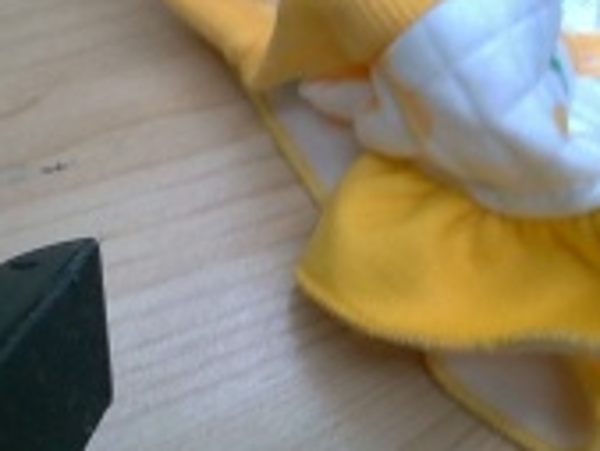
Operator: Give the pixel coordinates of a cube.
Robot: Not found
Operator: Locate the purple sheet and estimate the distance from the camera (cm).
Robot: Not in this picture
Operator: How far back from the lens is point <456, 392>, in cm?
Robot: 14.9
